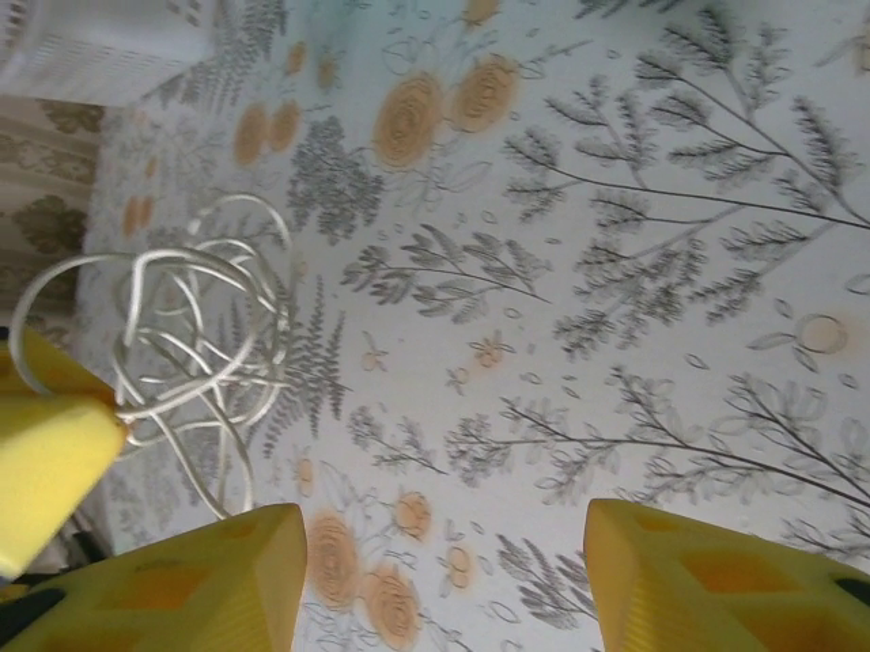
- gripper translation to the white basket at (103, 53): Left: 0.21 metres; up: 0.09 metres; forward: 0.31 metres.
